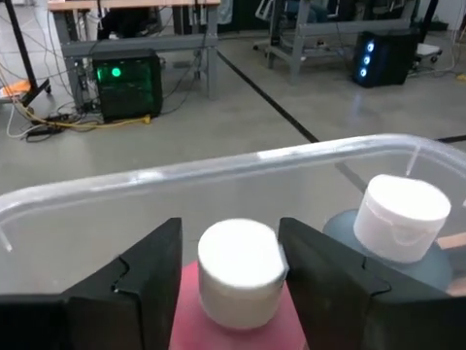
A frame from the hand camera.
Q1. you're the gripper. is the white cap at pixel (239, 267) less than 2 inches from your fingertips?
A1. Yes

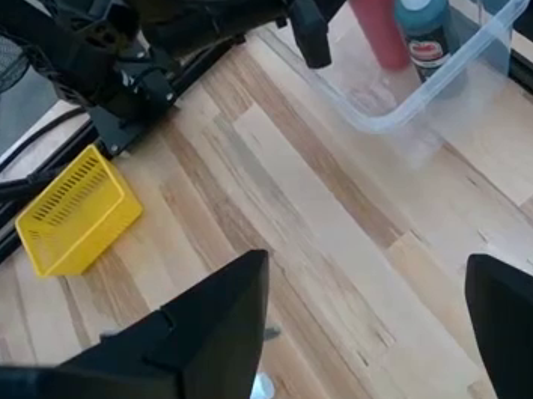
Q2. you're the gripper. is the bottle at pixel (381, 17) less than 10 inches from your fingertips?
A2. No

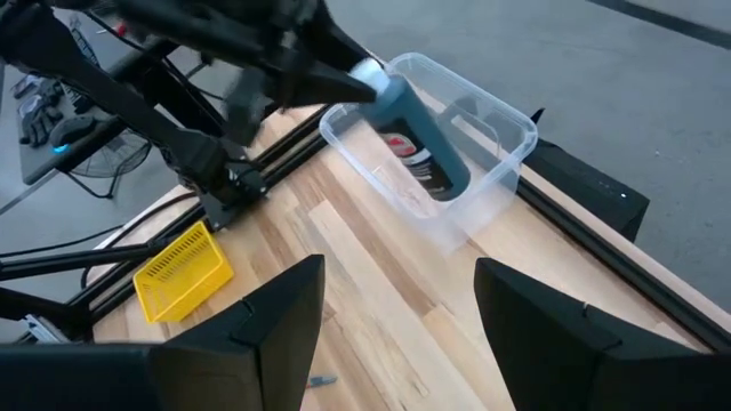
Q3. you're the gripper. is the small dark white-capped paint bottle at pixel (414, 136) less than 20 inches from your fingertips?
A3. Yes

